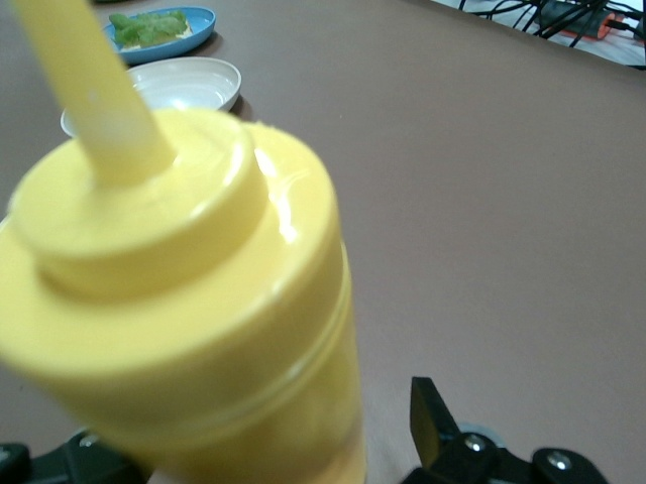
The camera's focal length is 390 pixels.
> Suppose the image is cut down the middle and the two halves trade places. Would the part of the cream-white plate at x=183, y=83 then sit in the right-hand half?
yes
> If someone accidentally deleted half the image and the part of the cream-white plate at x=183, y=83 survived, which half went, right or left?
right
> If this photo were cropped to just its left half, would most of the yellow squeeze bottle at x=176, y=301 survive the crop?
yes
